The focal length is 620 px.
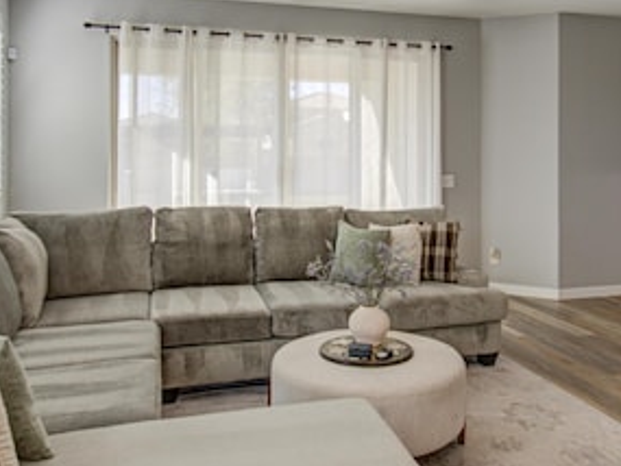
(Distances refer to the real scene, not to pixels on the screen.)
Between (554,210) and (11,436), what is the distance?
493 cm

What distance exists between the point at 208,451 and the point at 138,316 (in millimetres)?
1726

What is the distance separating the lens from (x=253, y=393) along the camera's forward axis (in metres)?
3.70

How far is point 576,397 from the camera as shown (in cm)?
350

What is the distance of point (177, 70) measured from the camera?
5001mm

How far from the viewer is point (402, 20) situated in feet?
18.0

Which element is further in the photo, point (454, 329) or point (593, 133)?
point (593, 133)

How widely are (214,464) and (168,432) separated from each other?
259mm

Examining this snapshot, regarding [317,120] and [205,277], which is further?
[317,120]

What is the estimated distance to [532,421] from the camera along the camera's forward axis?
320cm

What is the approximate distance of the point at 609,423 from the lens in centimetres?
316

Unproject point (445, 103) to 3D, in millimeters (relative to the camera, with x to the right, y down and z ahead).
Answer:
(1291, -1240, 5679)

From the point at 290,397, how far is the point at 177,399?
1151mm

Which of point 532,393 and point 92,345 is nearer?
point 92,345

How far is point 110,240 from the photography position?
158 inches

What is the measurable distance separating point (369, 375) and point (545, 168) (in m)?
3.70

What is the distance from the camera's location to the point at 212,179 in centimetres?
519

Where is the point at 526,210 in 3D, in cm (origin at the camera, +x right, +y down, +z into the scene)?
(205, -23, 575)

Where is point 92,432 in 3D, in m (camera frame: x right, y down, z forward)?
(-0.66, 0.60, 2.06)

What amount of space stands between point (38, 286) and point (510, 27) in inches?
179

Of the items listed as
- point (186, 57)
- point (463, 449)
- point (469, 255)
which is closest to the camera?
point (463, 449)

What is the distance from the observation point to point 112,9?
4.94m

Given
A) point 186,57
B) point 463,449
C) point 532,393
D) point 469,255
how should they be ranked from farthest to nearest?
point 469,255 → point 186,57 → point 532,393 → point 463,449
